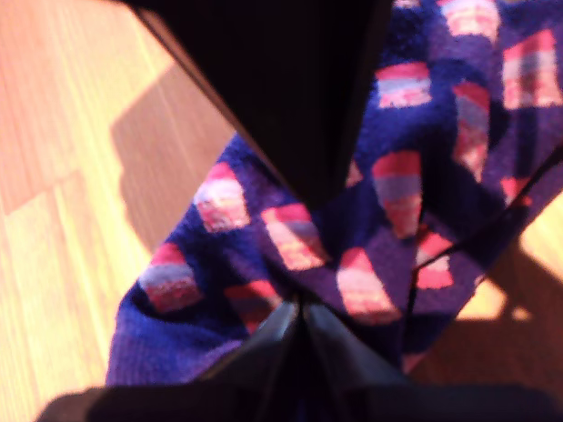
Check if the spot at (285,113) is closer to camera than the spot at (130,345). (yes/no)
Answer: Yes
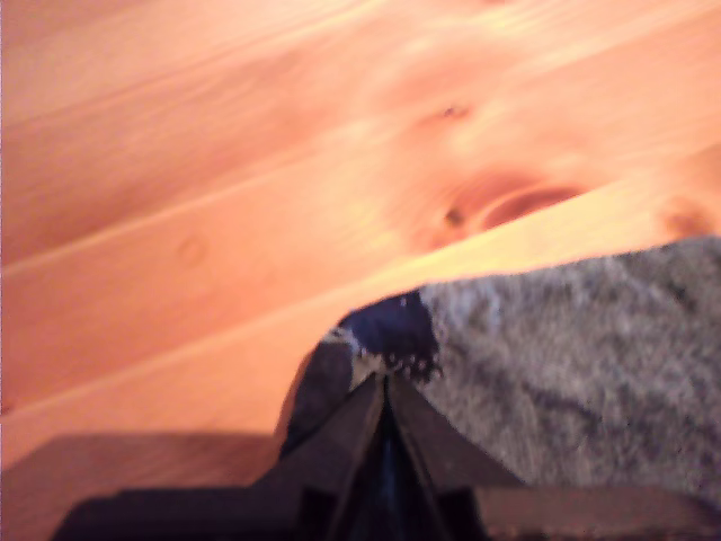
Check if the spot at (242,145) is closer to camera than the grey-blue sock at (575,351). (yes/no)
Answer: No
